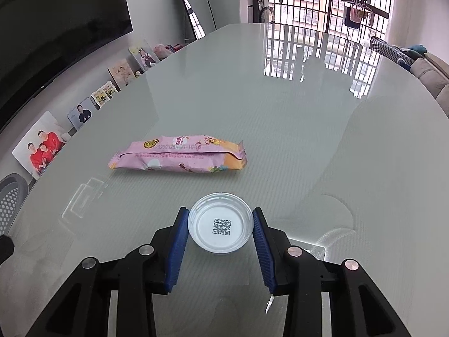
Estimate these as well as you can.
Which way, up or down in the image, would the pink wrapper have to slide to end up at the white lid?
down
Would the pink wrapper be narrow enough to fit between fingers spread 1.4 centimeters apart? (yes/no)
No
